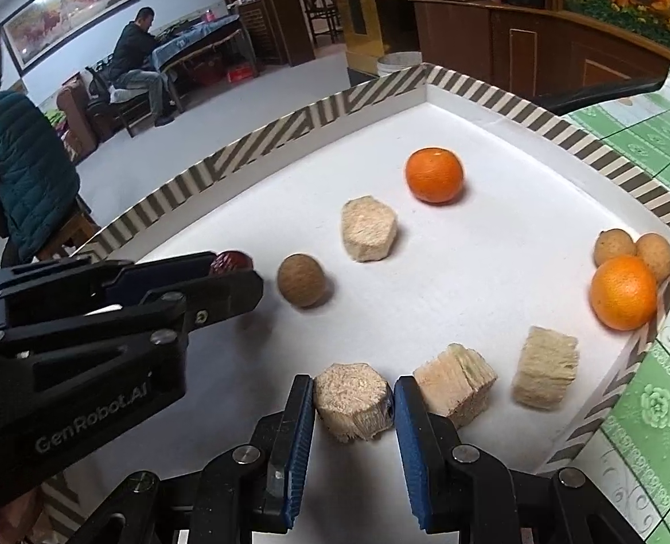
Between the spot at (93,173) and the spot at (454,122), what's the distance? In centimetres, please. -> ~360.3 cm
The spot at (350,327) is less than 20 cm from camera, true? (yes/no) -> yes
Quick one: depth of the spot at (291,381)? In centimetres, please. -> It's about 14.2 cm away.
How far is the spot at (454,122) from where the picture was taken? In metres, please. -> Maybe 0.238 m.
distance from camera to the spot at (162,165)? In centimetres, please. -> Somewhere near 226.9 cm.
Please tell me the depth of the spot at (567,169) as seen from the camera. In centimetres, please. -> 18.0 cm from the camera.
